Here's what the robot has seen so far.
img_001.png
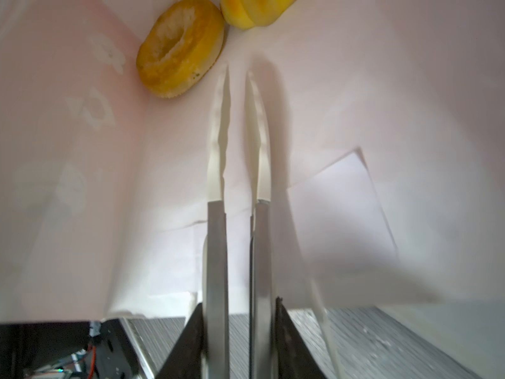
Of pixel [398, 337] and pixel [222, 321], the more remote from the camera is pixel [398, 337].
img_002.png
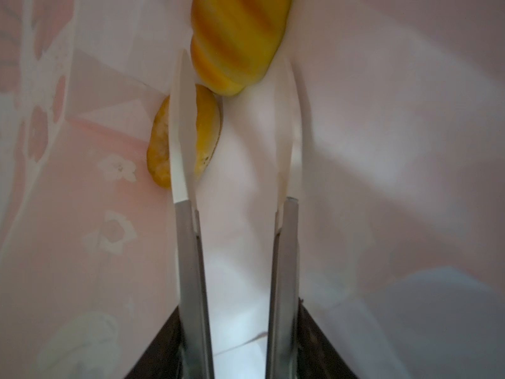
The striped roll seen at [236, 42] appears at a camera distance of 137 mm.
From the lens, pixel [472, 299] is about 104 mm away.
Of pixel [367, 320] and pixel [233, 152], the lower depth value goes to pixel [367, 320].
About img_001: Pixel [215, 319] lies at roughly 75 mm from the camera.
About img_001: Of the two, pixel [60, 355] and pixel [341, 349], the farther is pixel [60, 355].
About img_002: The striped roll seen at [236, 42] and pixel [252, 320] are 194 mm apart.
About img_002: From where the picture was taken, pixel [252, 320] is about 176 mm away.
